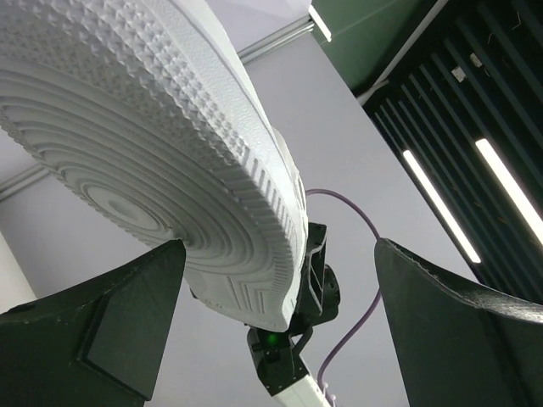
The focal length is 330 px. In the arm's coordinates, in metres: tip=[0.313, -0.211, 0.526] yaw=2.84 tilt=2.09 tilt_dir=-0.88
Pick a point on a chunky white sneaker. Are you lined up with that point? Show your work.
Chunky white sneaker: pixel (129, 95)
Going straight down, the gripper lands at: (258, 260)
Offset right in the image ≈ -0.043 m
Offset up in the image ≈ -0.079 m (measured parallel to the ground, though from here the point appears above the landing spot)
Image right, in the arm's axes = (cos(yaw), sin(yaw)) = (cos(2.84), sin(2.84)) = (-0.955, 0.297)
Image up, in the arm's axes = (-sin(yaw), cos(yaw)) = (-0.297, -0.955)
Move = offset right · image right + offset up · image up = -0.043 · (-0.955, 0.297) + (-0.079) · (-0.297, -0.955) = (0.065, 0.063) m
New position = tip + move = (0.313, -0.211) + (0.065, 0.063) = (0.378, -0.148) m
Distance to move = √(0.065² + 0.063²) = 0.091 m
Lined up (within 0.02 m)? 0.091 ≥ 0.02, so no
